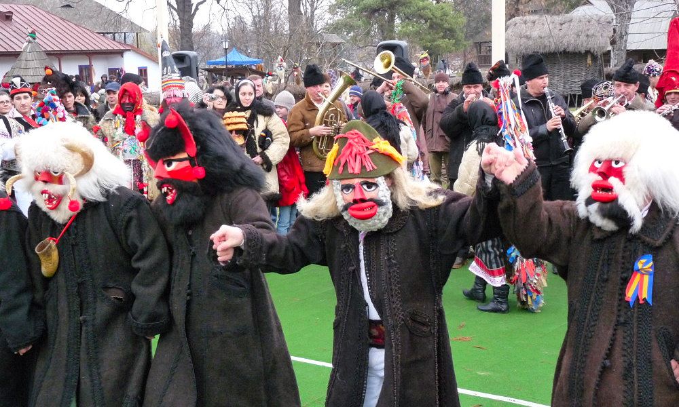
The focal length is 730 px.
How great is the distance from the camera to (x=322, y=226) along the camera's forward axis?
357 centimetres

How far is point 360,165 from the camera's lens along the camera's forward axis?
11.1 feet

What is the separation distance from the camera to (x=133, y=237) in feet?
12.4

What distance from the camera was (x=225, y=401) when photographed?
3.72 m

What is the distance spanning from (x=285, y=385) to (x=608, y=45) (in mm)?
12009

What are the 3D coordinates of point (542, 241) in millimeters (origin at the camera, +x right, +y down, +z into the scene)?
(839, 156, 3016)

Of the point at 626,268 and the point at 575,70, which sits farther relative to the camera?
the point at 575,70

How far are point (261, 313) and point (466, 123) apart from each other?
4.51 meters

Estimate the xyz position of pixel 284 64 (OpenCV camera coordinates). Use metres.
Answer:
(-1.43, -3.61, 18.83)

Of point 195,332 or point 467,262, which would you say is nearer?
point 195,332

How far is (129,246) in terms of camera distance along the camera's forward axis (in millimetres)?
3830

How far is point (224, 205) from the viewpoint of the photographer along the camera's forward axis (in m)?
3.81

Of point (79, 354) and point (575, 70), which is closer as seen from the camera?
point (79, 354)

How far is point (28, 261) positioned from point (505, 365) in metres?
3.32

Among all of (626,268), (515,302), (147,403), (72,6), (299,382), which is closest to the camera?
(626,268)

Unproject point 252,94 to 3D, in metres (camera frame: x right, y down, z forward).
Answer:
(-0.97, -1.22, 8.19)

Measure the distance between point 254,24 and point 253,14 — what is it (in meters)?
0.37

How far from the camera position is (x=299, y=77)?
15875mm

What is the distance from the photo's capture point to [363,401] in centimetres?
338

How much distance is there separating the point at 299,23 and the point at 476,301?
53.6ft

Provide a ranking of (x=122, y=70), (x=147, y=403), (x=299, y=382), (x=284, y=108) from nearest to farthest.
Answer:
(x=147, y=403), (x=299, y=382), (x=284, y=108), (x=122, y=70)

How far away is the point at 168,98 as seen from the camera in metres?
7.63

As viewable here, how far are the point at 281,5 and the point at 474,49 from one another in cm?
1616
